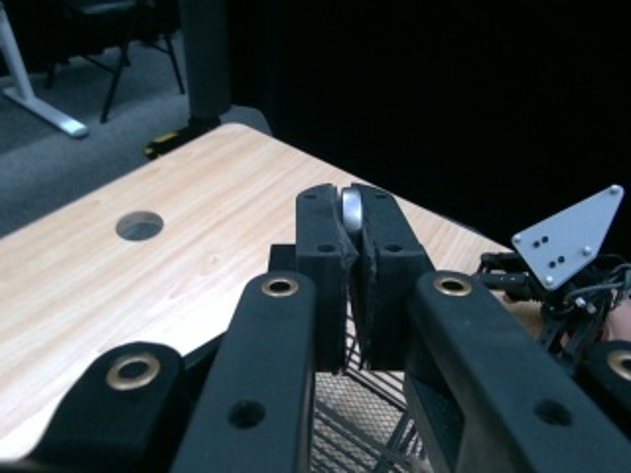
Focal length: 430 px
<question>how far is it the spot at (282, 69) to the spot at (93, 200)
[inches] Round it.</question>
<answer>37 in</answer>
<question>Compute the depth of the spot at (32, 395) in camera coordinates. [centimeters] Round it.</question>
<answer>32 cm</answer>
